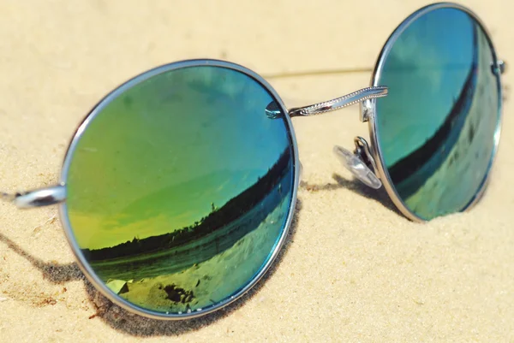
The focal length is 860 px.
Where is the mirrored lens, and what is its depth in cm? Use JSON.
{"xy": [181, 187], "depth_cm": 17.4}
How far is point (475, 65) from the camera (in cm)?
23.2
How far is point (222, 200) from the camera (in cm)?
18.0
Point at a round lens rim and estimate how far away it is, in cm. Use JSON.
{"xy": [69, 159], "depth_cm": 15.8}
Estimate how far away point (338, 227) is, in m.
0.20
